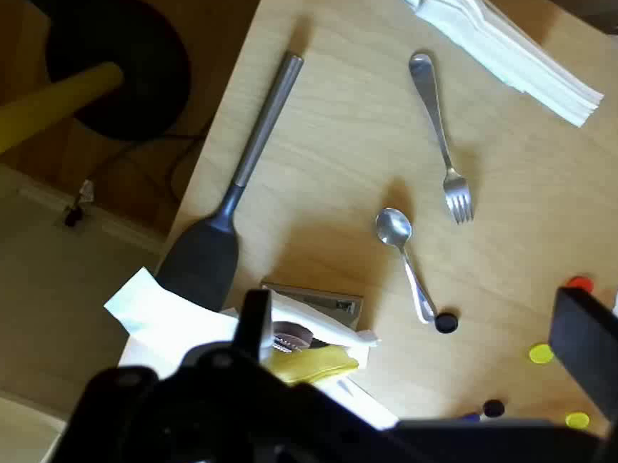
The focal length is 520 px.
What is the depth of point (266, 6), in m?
0.54
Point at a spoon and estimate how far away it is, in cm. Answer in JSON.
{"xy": [391, 224], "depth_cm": 63.2}
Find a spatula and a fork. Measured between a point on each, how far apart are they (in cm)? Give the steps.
Spatula: at (197, 268), depth ≈ 65.2 cm
Fork: at (458, 195), depth ≈ 60.6 cm
Difference across the image ≈ 32.4 cm
Depth difference = 65.2 − 60.6 = 4.6 cm
Total distance = √(difference across the image² + depth difference²) = √(32.4² + 4.6²) = 32.7 cm
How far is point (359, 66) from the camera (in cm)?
55.9
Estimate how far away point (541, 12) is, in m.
0.52
